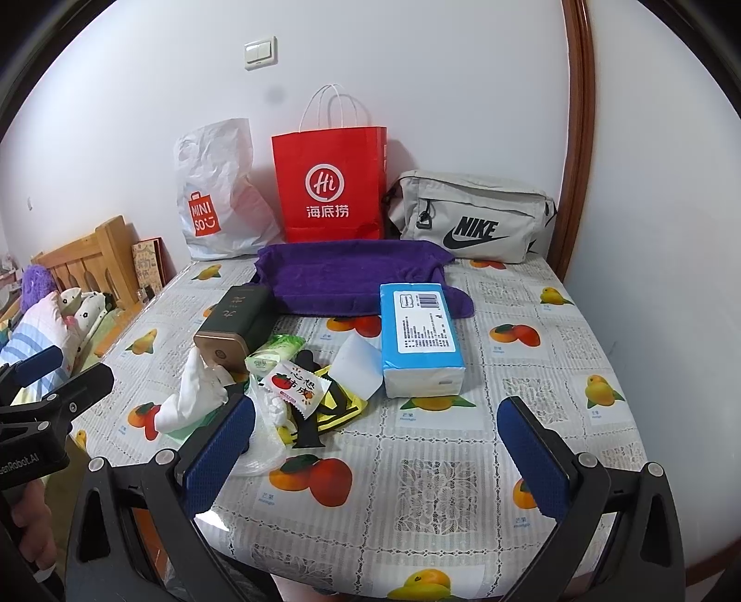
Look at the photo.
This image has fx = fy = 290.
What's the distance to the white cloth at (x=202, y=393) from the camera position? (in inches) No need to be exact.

I'd estimate 11 in.

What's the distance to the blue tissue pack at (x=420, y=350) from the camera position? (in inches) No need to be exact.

I'd estimate 12 in.

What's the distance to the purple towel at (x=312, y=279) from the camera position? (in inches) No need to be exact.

I'd estimate 21 in.

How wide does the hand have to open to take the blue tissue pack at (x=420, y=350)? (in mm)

Something like 86 mm.

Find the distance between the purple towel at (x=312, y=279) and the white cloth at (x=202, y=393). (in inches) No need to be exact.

roughly 12 in

